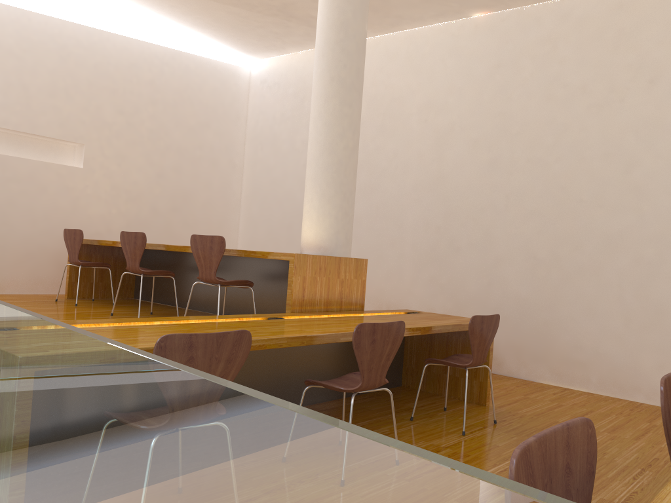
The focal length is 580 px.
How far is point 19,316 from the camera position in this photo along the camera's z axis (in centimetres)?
152

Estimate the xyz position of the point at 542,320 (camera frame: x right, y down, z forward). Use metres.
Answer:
(1.85, 0.62, 5.19)

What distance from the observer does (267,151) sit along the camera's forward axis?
7722mm

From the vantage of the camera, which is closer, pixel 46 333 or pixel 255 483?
pixel 255 483

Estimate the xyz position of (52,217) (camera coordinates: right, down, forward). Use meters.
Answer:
(-2.98, -0.36, 6.12)

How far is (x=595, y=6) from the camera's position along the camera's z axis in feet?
16.6

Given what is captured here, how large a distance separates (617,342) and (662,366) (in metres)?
0.36

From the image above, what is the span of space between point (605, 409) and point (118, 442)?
4116 millimetres

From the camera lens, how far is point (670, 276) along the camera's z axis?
4552 millimetres

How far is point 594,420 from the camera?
3.95 meters

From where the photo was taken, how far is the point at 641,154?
474cm

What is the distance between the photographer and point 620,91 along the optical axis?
4.88 meters

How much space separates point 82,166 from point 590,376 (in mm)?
5487

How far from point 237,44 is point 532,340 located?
16.6ft

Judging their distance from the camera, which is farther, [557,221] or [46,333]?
[557,221]

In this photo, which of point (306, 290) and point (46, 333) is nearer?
point (46, 333)

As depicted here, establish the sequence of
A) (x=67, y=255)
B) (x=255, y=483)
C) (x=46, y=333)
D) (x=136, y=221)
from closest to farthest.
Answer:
1. (x=255, y=483)
2. (x=46, y=333)
3. (x=67, y=255)
4. (x=136, y=221)

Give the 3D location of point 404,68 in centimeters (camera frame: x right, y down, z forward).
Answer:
(75, -200, 634)

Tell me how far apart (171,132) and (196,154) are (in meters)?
0.43

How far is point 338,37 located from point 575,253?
2724 mm

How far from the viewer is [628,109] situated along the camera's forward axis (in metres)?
4.83

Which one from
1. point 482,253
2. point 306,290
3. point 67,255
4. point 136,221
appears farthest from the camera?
point 136,221

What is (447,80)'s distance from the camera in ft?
19.6
